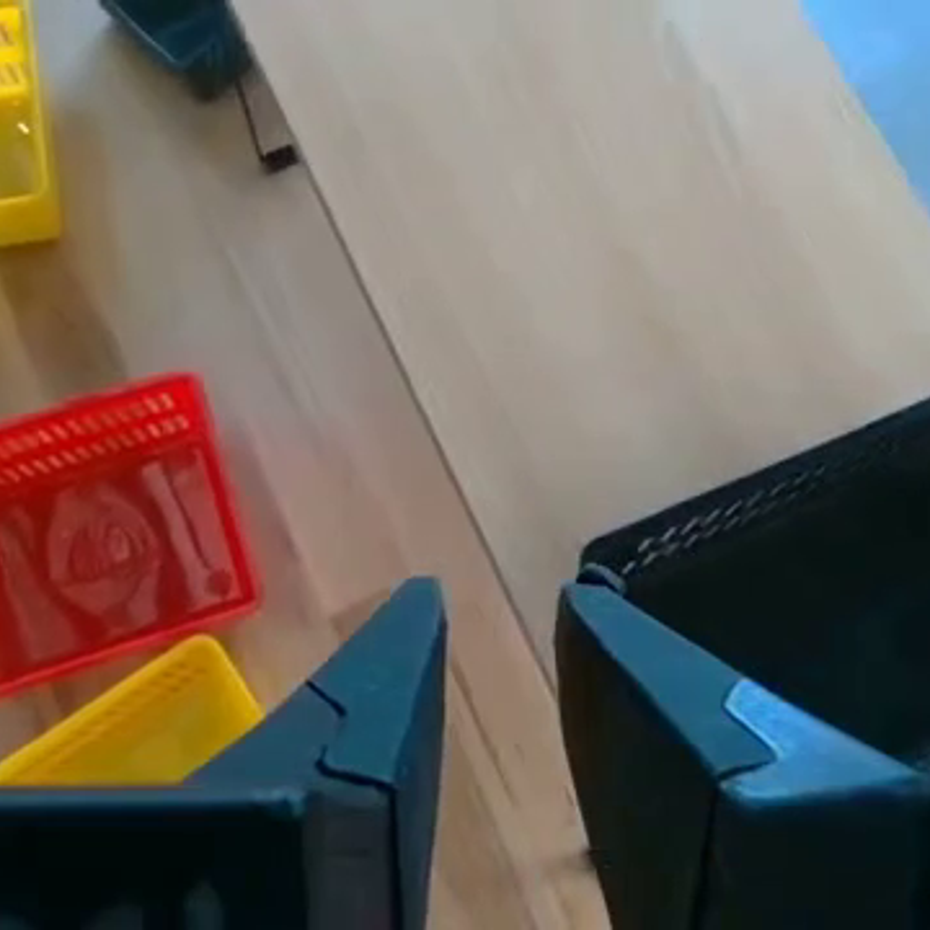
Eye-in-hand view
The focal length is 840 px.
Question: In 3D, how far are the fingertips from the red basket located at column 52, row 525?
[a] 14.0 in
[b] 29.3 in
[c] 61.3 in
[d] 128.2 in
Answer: a

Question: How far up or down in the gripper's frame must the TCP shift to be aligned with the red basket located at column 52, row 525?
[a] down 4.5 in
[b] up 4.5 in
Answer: a

